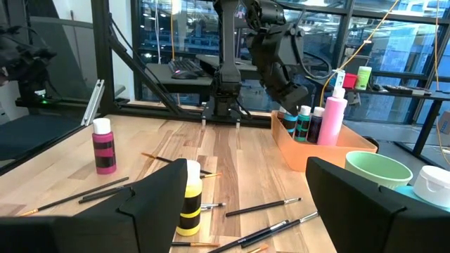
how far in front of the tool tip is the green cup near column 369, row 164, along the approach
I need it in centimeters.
21.3 centimeters
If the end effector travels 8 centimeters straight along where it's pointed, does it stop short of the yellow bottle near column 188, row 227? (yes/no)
yes
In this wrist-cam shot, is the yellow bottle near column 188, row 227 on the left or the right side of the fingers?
left
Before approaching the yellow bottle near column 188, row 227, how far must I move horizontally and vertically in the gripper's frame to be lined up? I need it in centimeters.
left: 6.5 centimeters; down: 17.3 centimeters
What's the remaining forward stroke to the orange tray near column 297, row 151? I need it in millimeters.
330 millimeters
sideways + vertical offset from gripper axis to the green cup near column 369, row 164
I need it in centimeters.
right: 20.7 centimeters; down: 12.4 centimeters
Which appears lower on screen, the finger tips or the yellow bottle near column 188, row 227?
the yellow bottle near column 188, row 227
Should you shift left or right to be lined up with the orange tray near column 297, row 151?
right
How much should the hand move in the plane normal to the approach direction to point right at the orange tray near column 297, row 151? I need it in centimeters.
right: 13.1 centimeters; down: 16.0 centimeters
